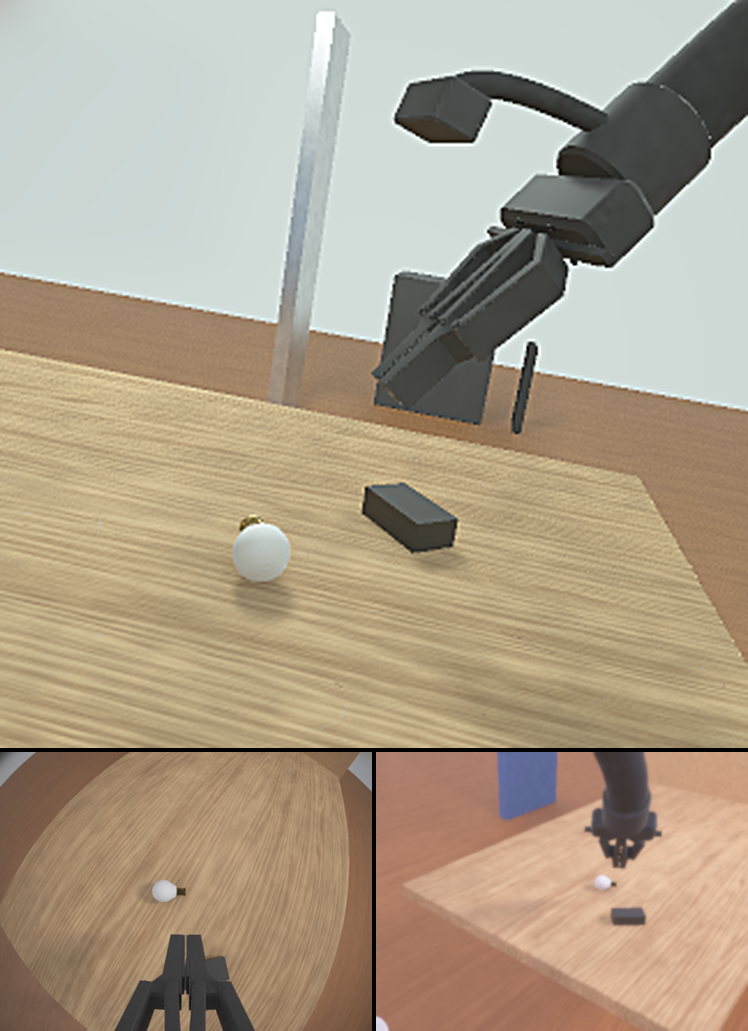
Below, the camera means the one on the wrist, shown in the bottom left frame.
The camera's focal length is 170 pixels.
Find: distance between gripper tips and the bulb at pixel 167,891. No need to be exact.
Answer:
About 10 centimetres.
